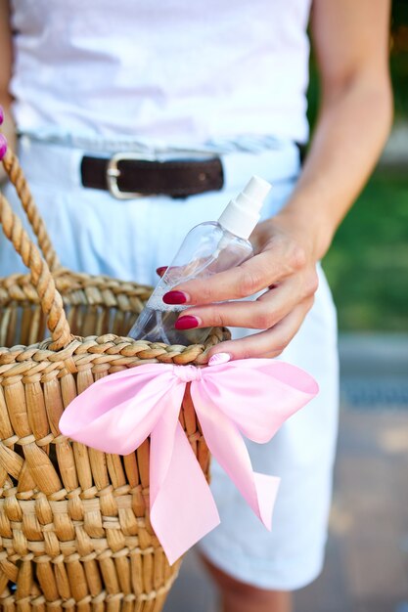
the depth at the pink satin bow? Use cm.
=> roughly 77.4 cm
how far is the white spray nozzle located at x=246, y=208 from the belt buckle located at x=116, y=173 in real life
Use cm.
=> roughly 20.8 cm
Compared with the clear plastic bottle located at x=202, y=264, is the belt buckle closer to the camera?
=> no
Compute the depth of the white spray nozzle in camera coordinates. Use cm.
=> roughly 80.3 cm
